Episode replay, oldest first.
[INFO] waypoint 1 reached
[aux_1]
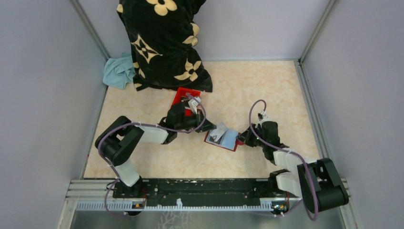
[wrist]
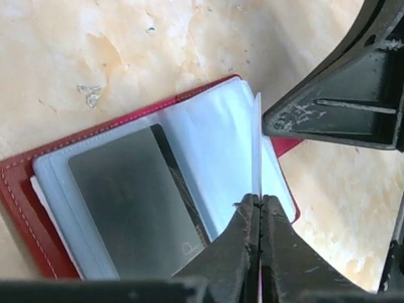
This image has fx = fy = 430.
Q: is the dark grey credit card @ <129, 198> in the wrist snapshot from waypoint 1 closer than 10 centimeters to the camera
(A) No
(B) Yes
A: A
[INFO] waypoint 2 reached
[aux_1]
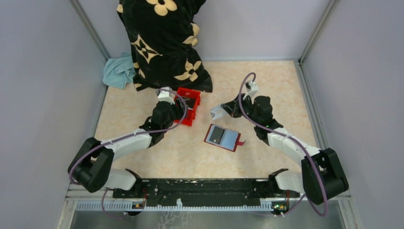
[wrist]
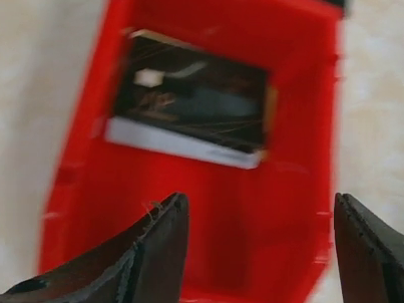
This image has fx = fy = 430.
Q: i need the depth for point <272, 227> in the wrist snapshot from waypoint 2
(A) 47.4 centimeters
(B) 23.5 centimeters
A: B
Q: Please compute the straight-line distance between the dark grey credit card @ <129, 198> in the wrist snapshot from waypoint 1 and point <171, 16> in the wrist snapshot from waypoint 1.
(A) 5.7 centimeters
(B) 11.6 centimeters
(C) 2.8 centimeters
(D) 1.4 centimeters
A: B
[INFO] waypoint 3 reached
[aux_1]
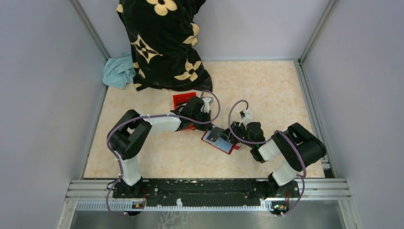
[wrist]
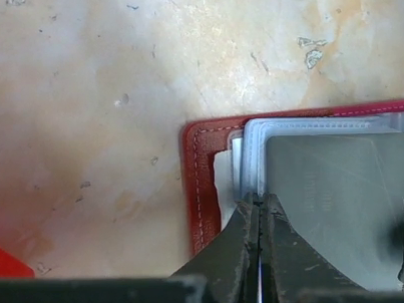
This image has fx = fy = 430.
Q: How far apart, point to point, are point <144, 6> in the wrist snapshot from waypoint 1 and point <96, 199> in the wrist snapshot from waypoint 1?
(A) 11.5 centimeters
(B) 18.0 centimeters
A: A
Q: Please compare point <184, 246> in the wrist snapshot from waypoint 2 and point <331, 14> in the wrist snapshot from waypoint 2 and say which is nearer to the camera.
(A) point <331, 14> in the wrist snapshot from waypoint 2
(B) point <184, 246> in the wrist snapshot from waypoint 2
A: B
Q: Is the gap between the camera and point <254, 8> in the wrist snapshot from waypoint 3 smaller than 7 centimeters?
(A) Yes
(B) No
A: B
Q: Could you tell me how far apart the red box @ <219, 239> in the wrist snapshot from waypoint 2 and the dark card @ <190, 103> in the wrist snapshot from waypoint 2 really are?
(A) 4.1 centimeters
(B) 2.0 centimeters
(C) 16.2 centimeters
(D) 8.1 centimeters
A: D
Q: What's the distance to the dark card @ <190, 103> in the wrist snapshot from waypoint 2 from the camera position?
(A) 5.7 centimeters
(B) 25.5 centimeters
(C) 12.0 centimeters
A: B
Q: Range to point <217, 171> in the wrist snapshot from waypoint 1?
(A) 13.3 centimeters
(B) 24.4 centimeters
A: B
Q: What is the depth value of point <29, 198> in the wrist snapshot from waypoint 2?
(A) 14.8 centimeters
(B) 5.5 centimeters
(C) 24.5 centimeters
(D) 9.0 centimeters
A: C
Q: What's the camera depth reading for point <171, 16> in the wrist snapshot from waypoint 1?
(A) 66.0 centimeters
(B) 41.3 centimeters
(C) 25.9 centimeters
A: C
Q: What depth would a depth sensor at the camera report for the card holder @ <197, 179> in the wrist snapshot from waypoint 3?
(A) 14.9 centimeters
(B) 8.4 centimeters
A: A
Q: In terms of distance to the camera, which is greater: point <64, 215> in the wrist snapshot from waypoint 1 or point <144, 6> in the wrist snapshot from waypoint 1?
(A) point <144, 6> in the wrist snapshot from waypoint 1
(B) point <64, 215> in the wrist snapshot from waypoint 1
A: A
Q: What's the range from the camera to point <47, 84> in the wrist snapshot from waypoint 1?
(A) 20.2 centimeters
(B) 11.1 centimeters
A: A
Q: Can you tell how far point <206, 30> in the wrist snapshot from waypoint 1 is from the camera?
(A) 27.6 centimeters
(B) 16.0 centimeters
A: A
